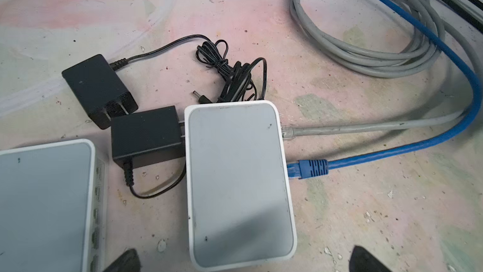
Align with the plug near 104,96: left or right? Left, no doubt.
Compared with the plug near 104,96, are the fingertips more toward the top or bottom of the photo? The fingertips are closer to the bottom edge than the plug near 104,96.
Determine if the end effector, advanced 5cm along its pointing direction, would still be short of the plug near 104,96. Yes
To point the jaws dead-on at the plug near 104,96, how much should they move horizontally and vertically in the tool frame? Move the gripper 11.0cm left and 3.5cm up.
